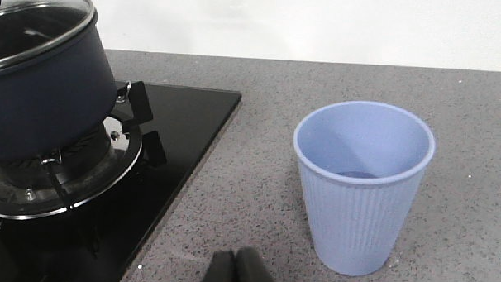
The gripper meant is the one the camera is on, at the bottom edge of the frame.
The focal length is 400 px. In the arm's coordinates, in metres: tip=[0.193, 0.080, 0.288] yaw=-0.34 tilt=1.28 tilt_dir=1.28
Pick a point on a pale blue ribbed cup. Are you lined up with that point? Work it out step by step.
Pale blue ribbed cup: pixel (365, 153)
Going straight down, the gripper lands: below the image
Gap right in the image ≈ 0.080 m
Gap up in the image ≈ 0.165 m
Image right, in the arm's axes = (cos(yaw), sin(yaw)) = (cos(-0.34), sin(-0.34)) = (0.943, -0.333)
Image up, in the arm's axes = (-sin(yaw), cos(yaw)) = (0.333, 0.943)
Move = gap right * image right + gap up * image up = 0.080 * (0.943, -0.333) + 0.165 * (0.333, 0.943) = (0.130, 0.129) m
New position = tip + move = (0.193, 0.080) + (0.130, 0.129) = (0.323, 0.209) m
Length of the move = sqrt(0.130^2 + 0.129^2) = 0.183 m
Lined up (within 0.02 m)? 0.183 >= 0.02, so no
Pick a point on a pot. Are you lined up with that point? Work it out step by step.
Pot: pixel (44, 89)
Going straight down, the gripper lands: below the image
Gap right in the image ≈ -0.154 m
Gap up in the image ≈ 0.218 m
Image right, in the arm's axes = (cos(yaw), sin(yaw)) = (cos(-0.34), sin(-0.34)) = (0.943, -0.333)
Image up, in the arm's axes = (-sin(yaw), cos(yaw)) = (0.333, 0.943)
Move = gap right * image right + gap up * image up = -0.154 * (0.943, -0.333) + 0.218 * (0.333, 0.943) = (-0.073, 0.257) m
New position = tip + move = (0.193, 0.080) + (-0.073, 0.257) = (0.120, 0.337) m
Length of the move = sqrt((-0.073)^2 + 0.257^2) = 0.267 m
Lined up (within 0.02 m)? 0.267 >= 0.02, so no
